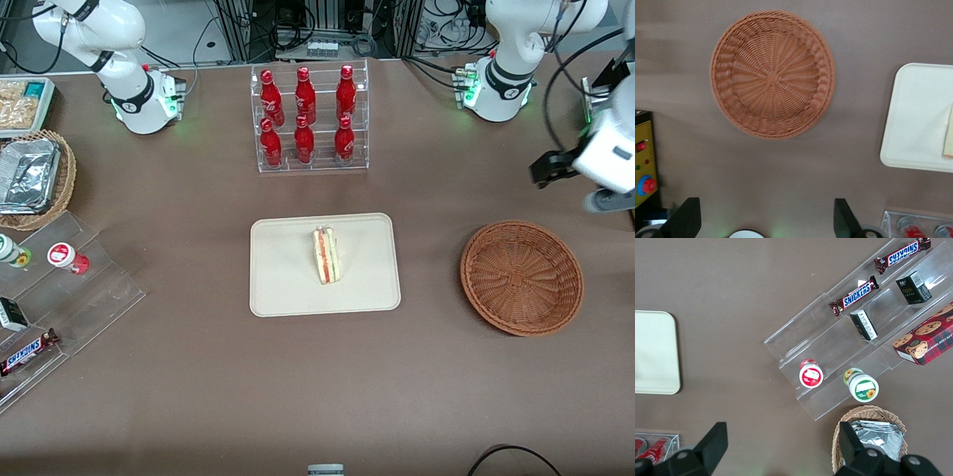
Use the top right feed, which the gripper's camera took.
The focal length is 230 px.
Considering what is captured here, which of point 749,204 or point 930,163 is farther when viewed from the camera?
point 749,204

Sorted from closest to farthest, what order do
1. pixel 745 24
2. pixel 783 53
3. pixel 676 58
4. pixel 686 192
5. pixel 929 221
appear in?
pixel 745 24 < pixel 783 53 < pixel 676 58 < pixel 929 221 < pixel 686 192

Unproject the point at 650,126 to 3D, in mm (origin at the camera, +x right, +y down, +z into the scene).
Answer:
(-409, 21, 626)

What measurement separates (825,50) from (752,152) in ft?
1.107

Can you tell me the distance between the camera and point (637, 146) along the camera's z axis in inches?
22.84

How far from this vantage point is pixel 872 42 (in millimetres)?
539

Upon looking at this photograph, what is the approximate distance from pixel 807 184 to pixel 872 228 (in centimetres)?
24.1

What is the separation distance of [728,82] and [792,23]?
210 mm

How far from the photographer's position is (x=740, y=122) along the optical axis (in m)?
0.569

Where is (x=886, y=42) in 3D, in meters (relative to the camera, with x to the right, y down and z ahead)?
(0.212, -0.175, 0.537)

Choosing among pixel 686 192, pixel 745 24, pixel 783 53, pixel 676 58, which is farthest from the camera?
pixel 686 192

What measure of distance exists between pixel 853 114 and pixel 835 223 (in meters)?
0.469

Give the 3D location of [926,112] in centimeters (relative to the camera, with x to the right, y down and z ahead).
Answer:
(32.5, -1.5, 56.8)

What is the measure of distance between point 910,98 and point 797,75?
281 mm

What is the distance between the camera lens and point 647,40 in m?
0.582

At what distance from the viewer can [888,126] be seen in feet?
1.918

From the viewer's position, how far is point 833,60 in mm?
556

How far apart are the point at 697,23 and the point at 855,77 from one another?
409 mm

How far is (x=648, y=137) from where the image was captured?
62.4cm

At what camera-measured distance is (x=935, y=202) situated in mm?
631

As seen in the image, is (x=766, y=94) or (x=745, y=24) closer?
(x=745, y=24)

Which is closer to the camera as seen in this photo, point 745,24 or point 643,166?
point 745,24

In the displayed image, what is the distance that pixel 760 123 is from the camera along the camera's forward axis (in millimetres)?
587
